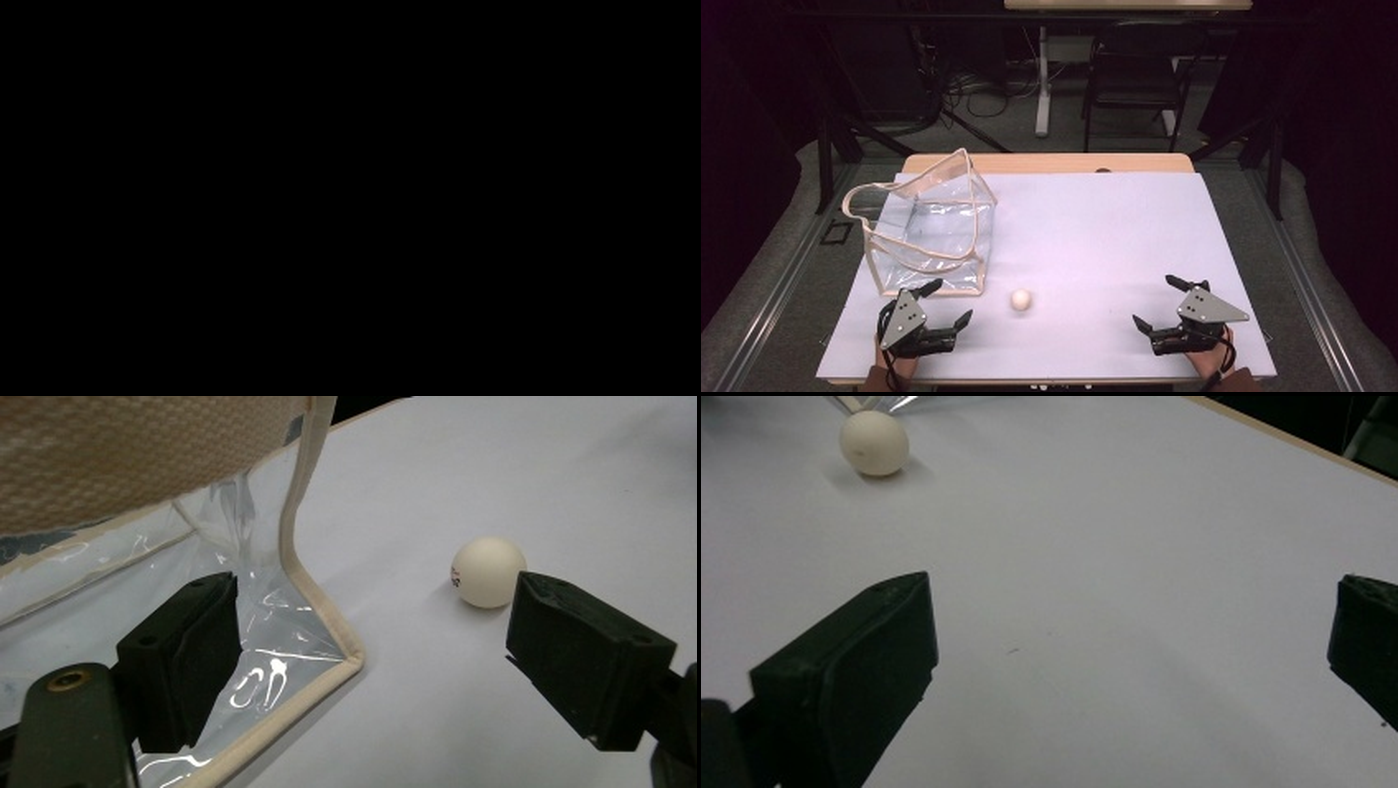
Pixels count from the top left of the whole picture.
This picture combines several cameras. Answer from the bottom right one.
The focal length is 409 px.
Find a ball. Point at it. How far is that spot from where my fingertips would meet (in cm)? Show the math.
Where the fingertips would meet: pixel (1129, 586), depth ≈ 11.2 cm
Ball: pixel (873, 443), depth ≈ 24.4 cm
Ahead = object depth - fingertip depth = 24.4 - 11.2 = 13.2 cm
Right of the fingertips ≈ -14.4 cm
Down from the fingertips ≈ -7.8 cm
Distance = √(ahead² + right² + down²) = √(13.2² + (-14.4)² + (-7.8)²) = 21.0 cm
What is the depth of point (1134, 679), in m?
0.18
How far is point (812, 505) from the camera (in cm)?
23.5
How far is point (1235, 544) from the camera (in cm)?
27.1
